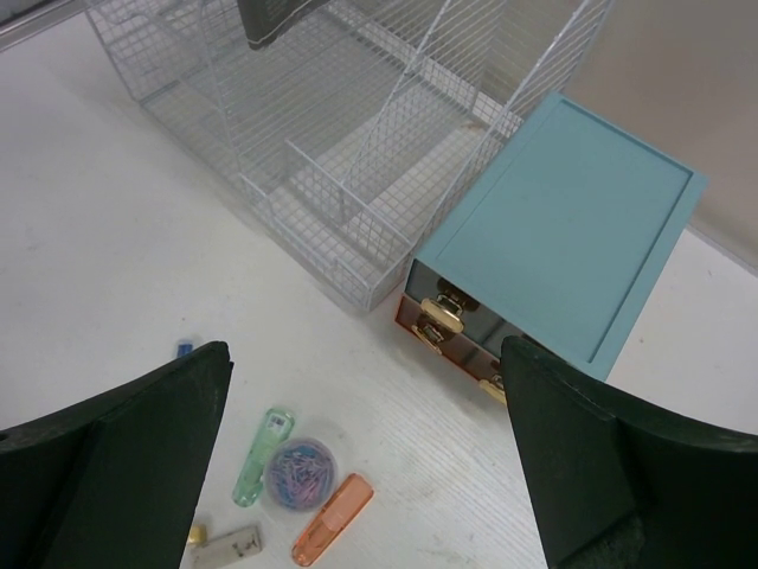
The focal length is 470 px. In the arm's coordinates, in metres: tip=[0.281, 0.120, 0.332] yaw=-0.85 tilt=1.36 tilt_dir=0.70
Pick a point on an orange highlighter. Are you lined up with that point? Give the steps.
Orange highlighter: pixel (353, 494)
Where the gripper would land if lowered straight down: (345, 468)
Offset right in the picture: about 0.007 m
Offset up in the picture: about -0.022 m
Picture right, in the arm's axes = (cos(yaw), sin(yaw)) = (cos(-0.85), sin(-0.85)) = (0.660, -0.751)
Picture up, in the arm's axes = (-sin(yaw), cos(yaw)) = (0.751, 0.660)
Move = offset right * picture right + offset up * picture up = 0.007 * (0.660, -0.751) + (-0.022) * (0.751, 0.660) = (-0.012, -0.020) m
Target = tip + move = (0.281, 0.120) + (-0.012, -0.020) = (0.269, 0.100) m
Length of the move = sqrt((-0.012)^2 + (-0.020)^2) = 0.023 m
Lined up (within 0.02 m)? 0.023 >= 0.02, so no
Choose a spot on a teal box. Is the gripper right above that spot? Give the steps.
Teal box: pixel (551, 254)
Where the gripper would land if lowered straight down: (345, 468)
Offset right in the picture: about 0.154 m
Offset up in the picture: about 0.140 m
Picture right, in the arm's axes = (cos(yaw), sin(yaw)) = (cos(-0.85), sin(-0.85)) = (0.660, -0.751)
Picture up, in the arm's axes = (-sin(yaw), cos(yaw)) = (0.751, 0.660)
Move = offset right * picture right + offset up * picture up = 0.154 * (0.660, -0.751) + 0.140 * (0.751, 0.660) = (0.207, -0.023) m
Target = tip + move = (0.281, 0.120) + (0.207, -0.023) = (0.488, 0.097) m
Length of the move = sqrt(0.207^2 + (-0.023)^2) = 0.208 m
Lined up (within 0.02 m)? 0.208 >= 0.02, so no
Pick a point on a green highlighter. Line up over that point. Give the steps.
Green highlighter: pixel (275, 429)
Where the gripper would land if lowered straight down: (345, 468)
Offset right in the picture: about -0.064 m
Offset up in the picture: about 0.031 m
Picture right, in the arm's axes = (cos(yaw), sin(yaw)) = (cos(-0.85), sin(-0.85)) = (0.660, -0.751)
Picture up, in the arm's axes = (-sin(yaw), cos(yaw)) = (0.751, 0.660)
Move = offset right * picture right + offset up * picture up = -0.064 * (0.660, -0.751) + 0.031 * (0.751, 0.660) = (-0.019, 0.069) m
Target = tip + move = (0.281, 0.120) + (-0.019, 0.069) = (0.262, 0.189) m
Length of the move = sqrt((-0.019)^2 + 0.069^2) = 0.072 m
Lined up already (within 0.02 m)? 0.072 >= 0.02, so no
